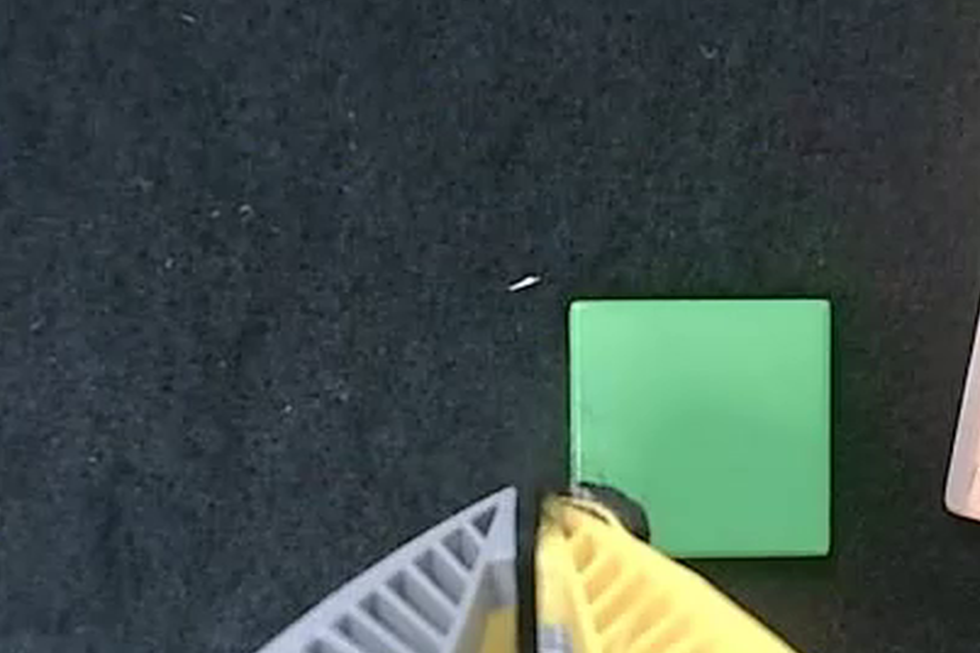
The breadth of the green square is about three centimetres.
The camera depth at the green square is fifteen centimetres.
